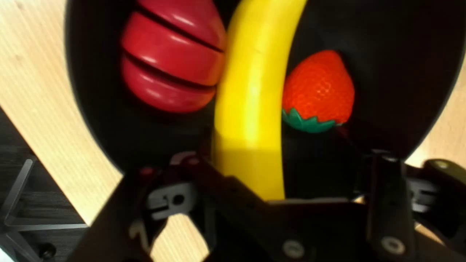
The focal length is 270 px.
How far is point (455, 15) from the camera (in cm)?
11.8
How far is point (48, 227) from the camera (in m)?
1.353
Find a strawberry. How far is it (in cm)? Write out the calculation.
Location: (320, 89)
Opposite edges: (301, 62), (329, 129)
Apparent size = sqrt((329 - 301)^2 + (129 - 62)^2) = 73 px
Physical size: about 4.5 cm
Distance = focal length * physical size / apparent size = 270 * 4.5 / 73 = 16.6 cm
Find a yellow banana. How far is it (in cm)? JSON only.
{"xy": [251, 87], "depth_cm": 13.5}
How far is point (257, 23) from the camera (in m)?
0.132
